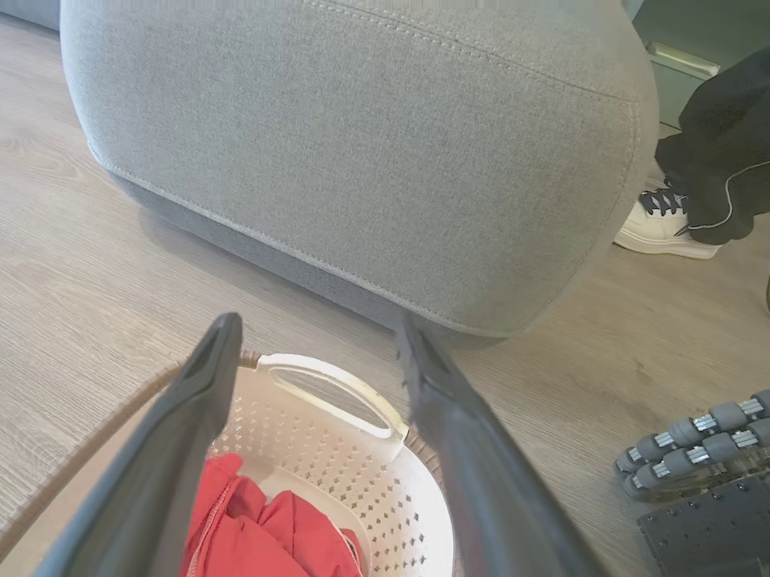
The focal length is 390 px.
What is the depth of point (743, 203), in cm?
64.7
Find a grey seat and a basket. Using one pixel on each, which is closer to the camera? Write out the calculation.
Grey seat: pixel (364, 145), depth ≈ 30.6 cm
Basket: pixel (334, 377), depth ≈ 26.2 cm
Depths: 26.2 < 30.6
Answer: basket
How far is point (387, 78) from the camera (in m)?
0.277
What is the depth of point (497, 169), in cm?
27.6
